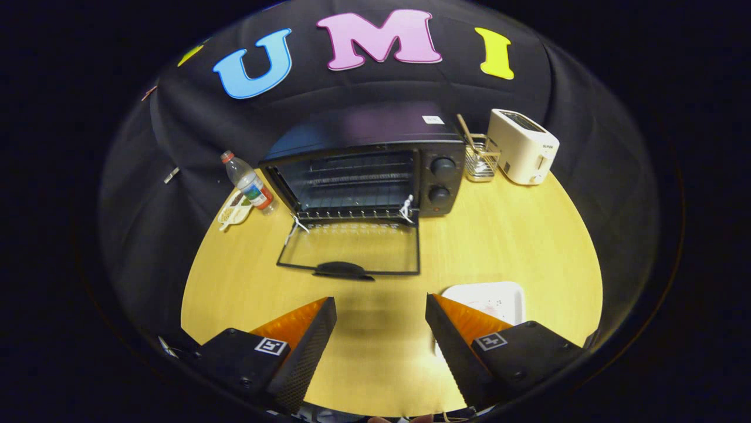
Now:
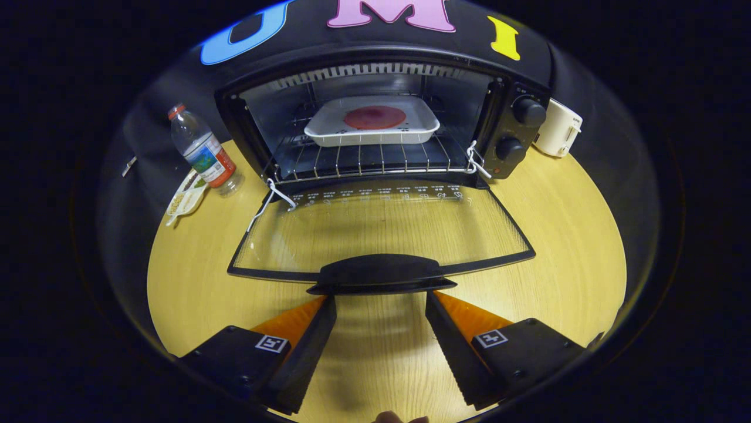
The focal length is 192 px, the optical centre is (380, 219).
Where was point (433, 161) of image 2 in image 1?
[388, 204]
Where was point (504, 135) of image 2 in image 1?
[430, 187]
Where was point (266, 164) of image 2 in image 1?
[294, 205]
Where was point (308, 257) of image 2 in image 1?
[314, 255]
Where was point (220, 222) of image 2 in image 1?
[263, 231]
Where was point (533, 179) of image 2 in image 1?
[485, 210]
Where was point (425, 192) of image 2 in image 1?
[386, 227]
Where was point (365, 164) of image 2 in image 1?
[348, 206]
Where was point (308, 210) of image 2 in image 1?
[317, 229]
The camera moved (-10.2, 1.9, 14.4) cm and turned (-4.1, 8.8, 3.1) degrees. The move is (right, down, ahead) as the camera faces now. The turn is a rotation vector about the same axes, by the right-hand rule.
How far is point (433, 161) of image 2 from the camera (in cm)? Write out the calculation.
Same point in image 1: (388, 204)
Lens distortion: too large to triangulate
Depth ≈ 20.2 cm
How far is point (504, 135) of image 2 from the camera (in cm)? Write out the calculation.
Same point in image 1: (430, 187)
Lens distortion: too large to triangulate
Depth ≈ 15.5 cm
